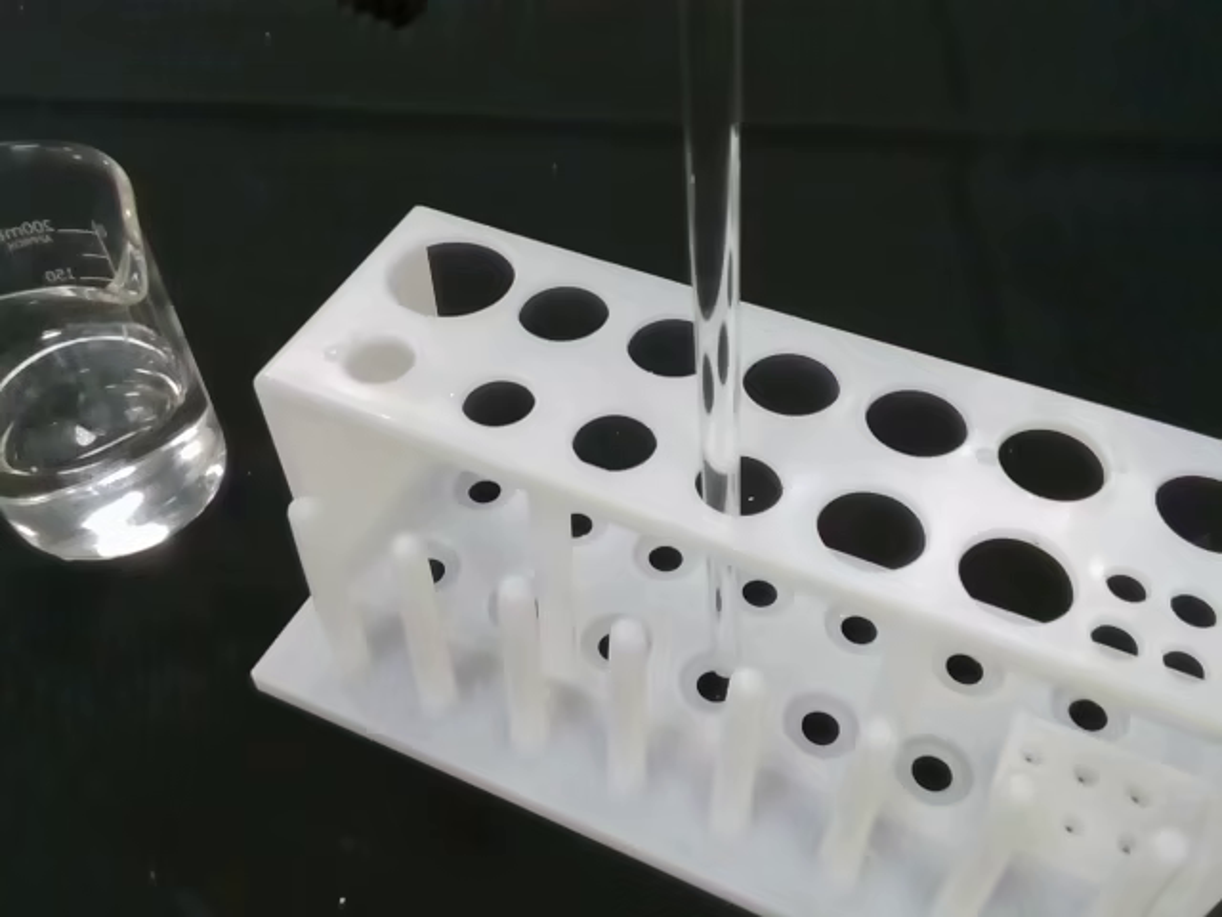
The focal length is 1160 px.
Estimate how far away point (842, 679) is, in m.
0.304
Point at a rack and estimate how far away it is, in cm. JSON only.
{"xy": [365, 459], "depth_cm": 28.2}
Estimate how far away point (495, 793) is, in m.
0.287
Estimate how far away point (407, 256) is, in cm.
29.1
